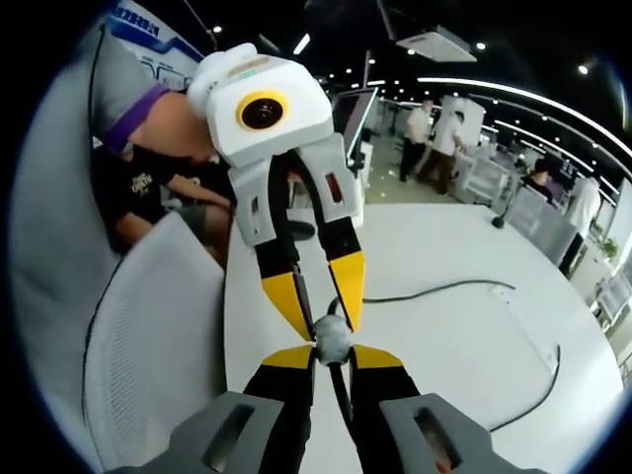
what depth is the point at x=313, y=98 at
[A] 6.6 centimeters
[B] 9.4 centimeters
B
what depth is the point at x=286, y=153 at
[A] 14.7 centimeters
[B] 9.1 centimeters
A
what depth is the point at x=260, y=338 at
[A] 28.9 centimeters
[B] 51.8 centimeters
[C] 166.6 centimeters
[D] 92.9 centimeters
A
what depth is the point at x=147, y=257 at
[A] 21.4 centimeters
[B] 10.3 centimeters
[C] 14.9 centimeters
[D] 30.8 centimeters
A
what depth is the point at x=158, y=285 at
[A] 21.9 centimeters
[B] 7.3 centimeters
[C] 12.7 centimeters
A
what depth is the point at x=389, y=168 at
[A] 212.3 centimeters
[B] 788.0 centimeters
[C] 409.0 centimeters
C
